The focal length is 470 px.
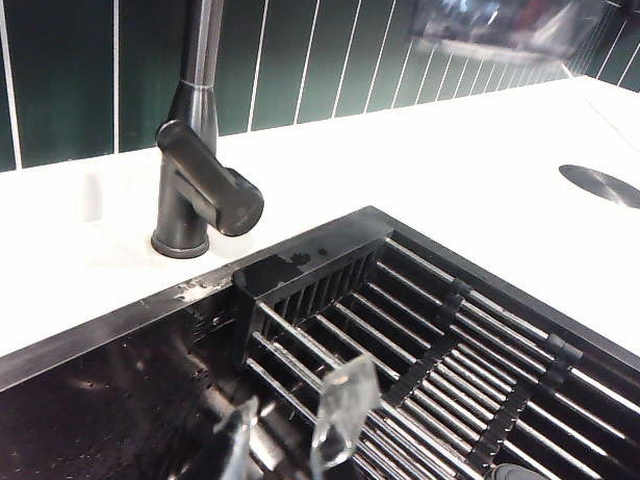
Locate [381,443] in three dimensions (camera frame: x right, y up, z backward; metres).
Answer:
(0.043, -0.141, -0.328)

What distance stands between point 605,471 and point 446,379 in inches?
5.71

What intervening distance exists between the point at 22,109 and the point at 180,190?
0.385 ft

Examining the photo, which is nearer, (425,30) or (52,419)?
(52,419)

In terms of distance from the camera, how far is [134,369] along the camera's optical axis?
1.097 feet

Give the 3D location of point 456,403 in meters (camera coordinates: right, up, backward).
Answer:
(0.122, -0.147, -0.423)

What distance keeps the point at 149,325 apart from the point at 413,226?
0.328m

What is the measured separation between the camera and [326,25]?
53.3cm

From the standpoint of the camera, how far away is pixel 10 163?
1.129 feet

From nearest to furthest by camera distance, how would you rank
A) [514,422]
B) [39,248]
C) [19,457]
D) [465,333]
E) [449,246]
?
[19,457]
[39,248]
[514,422]
[465,333]
[449,246]

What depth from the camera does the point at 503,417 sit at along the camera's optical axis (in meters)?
0.418

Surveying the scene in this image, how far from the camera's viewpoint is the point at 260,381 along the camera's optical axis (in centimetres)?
40.5

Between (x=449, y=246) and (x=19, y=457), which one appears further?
(x=449, y=246)

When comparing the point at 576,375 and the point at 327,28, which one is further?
the point at 327,28

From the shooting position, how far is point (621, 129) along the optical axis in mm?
1285

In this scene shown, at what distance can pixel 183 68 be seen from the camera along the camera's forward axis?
0.331m

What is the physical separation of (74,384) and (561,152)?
3.238 feet

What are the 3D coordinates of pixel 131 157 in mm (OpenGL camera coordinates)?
(-164, 72, -415)

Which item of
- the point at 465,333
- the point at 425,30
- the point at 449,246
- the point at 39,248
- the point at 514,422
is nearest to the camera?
the point at 39,248

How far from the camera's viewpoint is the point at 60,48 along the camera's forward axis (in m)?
0.333

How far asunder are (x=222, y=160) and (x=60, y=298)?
221 millimetres

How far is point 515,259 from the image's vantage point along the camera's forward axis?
538 millimetres

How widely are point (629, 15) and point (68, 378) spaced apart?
6.568 feet
